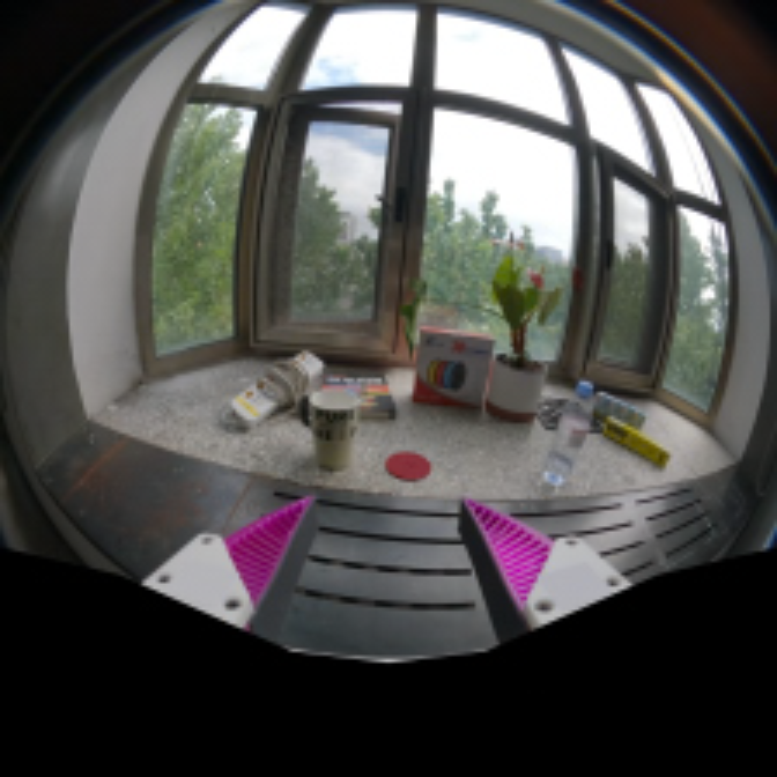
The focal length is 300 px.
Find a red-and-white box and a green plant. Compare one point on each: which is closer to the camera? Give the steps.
Red-and-white box: at (452, 369), depth ≈ 82.9 cm
Green plant: at (518, 293), depth ≈ 67.8 cm
Comparison: 67.8 < 82.9
Closer: green plant
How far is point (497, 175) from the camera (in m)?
0.90
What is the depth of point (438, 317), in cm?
113.2
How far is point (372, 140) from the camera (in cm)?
86.2
